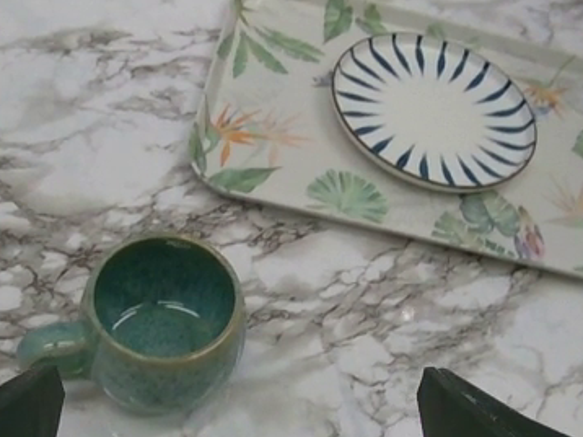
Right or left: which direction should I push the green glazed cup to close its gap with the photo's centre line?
right
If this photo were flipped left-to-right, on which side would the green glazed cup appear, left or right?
right
